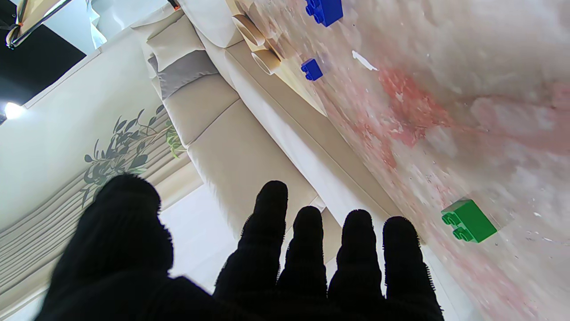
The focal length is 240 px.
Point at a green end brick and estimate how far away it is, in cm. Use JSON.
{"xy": [464, 216], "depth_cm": 21.1}
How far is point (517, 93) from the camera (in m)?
0.115
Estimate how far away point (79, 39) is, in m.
2.513
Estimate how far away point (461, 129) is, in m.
0.169
